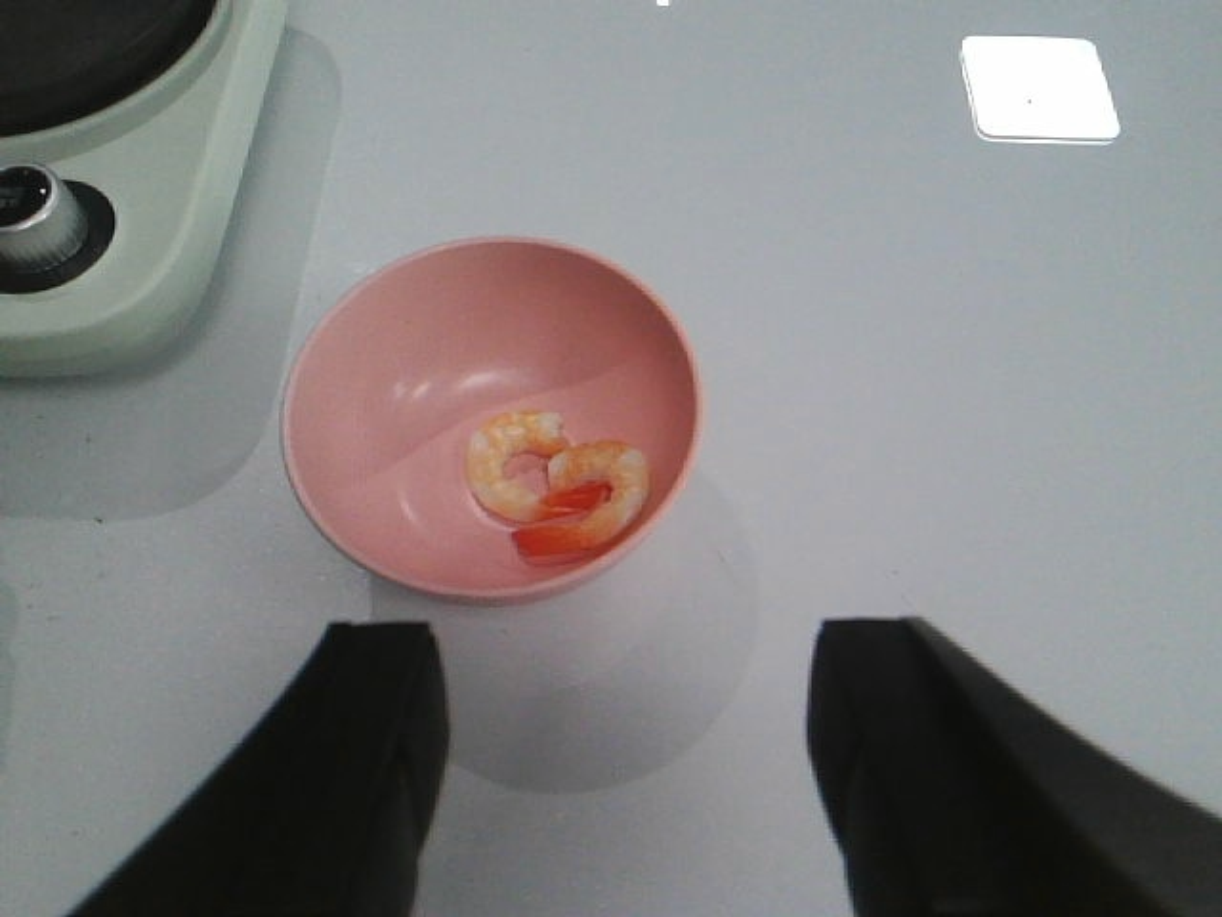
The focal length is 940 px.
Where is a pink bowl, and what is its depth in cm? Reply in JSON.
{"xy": [472, 329], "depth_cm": 35.1}
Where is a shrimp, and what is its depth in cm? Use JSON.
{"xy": [608, 469], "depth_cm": 33.5}
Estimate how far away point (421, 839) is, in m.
0.102
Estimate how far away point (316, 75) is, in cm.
46.3
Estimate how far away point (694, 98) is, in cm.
45.8
